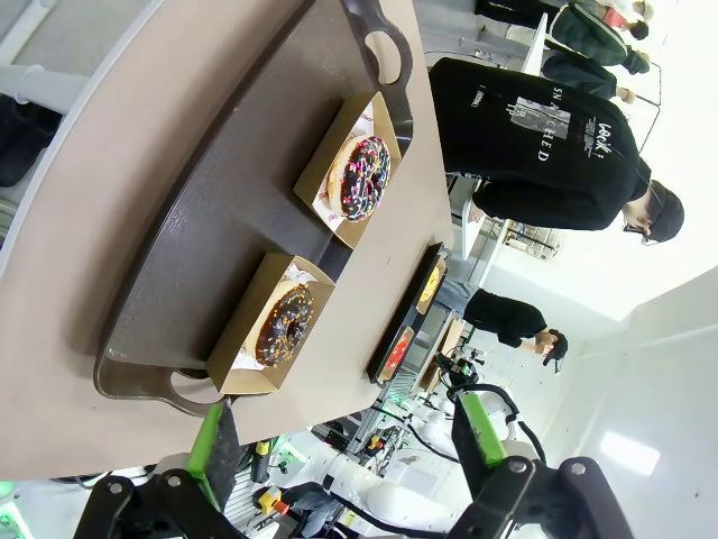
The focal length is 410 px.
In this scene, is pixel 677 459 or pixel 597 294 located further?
pixel 597 294

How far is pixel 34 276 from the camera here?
17.9 centimetres

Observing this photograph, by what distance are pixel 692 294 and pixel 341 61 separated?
4289 mm

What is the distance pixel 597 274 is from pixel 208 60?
17.591 feet

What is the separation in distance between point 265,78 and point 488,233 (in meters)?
3.822

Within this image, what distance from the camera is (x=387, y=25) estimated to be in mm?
346

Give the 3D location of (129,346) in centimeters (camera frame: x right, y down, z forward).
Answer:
(-17.0, 5.3, 26.7)

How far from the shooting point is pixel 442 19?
2274 mm

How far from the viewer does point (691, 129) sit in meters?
2.864

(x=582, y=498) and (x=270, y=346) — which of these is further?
(x=270, y=346)

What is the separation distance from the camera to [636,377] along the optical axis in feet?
11.400

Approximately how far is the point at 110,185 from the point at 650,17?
4597 mm

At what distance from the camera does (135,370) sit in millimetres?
274

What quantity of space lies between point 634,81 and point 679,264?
2027 mm

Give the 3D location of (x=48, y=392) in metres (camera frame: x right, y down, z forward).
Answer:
(-0.209, 0.079, 0.209)

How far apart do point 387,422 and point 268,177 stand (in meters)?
2.699

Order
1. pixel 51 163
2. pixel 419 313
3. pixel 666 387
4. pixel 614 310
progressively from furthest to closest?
1. pixel 614 310
2. pixel 666 387
3. pixel 419 313
4. pixel 51 163

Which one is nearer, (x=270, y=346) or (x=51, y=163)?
(x=51, y=163)

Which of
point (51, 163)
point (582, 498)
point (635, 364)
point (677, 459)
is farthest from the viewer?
point (635, 364)

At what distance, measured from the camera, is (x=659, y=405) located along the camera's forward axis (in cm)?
285.2

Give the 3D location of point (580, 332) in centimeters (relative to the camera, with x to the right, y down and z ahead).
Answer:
(298.9, 78.4, 487.4)

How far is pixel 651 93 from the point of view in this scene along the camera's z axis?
122.74 inches

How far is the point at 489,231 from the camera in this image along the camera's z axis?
3839 mm
